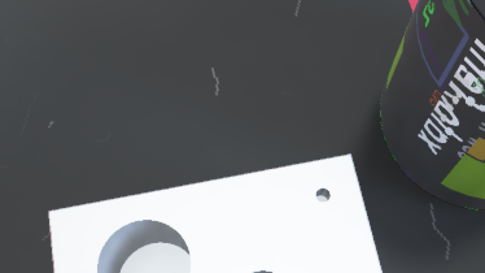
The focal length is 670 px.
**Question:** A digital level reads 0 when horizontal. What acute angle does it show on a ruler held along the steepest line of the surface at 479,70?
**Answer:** 90 degrees

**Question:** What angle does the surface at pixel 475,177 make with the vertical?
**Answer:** 0 degrees

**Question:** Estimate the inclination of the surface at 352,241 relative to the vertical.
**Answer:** 90 degrees

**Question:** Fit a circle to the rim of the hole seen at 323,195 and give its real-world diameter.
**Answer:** 0.4 centimetres

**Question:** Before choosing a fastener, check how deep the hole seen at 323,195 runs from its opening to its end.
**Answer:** 0.7 centimetres

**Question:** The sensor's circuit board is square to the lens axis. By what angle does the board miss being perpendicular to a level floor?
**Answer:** 68 degrees

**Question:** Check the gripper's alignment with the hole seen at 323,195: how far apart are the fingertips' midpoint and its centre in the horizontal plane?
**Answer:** 4.3 centimetres

